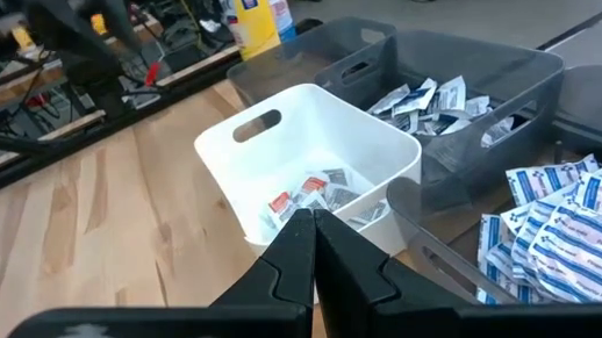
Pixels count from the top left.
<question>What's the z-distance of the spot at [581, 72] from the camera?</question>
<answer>About 28.0 centimeters.</answer>
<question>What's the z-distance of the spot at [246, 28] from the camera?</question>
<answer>About 61.7 centimeters.</answer>
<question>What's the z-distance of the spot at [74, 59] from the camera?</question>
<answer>About 59.8 centimeters.</answer>
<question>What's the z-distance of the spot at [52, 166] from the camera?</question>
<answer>About 64.5 centimeters.</answer>
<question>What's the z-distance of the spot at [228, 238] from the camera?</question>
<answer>About 36.8 centimeters.</answer>
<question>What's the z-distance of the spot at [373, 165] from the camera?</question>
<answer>About 34.1 centimeters.</answer>
